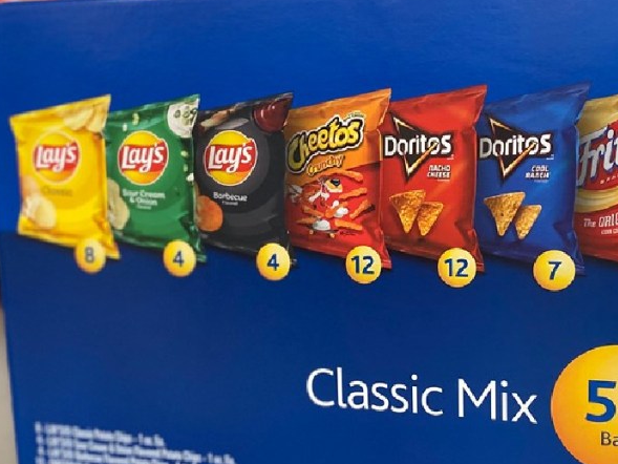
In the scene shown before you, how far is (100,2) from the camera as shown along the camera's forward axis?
0.72 m

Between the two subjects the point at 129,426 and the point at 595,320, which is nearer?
the point at 595,320

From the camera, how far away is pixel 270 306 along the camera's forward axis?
0.70 metres

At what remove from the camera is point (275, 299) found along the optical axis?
0.70 meters

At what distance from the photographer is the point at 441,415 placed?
67cm

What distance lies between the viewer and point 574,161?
61cm

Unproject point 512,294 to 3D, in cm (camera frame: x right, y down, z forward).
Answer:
(12, 4, 64)

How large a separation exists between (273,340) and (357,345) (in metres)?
0.06

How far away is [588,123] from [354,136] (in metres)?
0.14

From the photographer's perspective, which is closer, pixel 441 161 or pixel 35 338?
pixel 441 161

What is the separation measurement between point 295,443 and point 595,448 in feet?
0.64

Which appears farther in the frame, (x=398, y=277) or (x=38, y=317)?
(x=38, y=317)

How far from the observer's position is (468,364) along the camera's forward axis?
66 centimetres

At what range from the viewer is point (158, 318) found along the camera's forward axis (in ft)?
2.42

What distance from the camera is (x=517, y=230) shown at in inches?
24.6

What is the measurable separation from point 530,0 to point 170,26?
0.75 feet

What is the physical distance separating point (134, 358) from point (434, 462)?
219 mm

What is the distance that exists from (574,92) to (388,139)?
0.37 ft

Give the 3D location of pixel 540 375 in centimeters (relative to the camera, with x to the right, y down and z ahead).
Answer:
(14, 9, 64)

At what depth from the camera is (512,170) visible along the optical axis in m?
0.62

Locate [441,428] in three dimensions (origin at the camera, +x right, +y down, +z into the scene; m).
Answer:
(0.08, 0.12, 0.67)
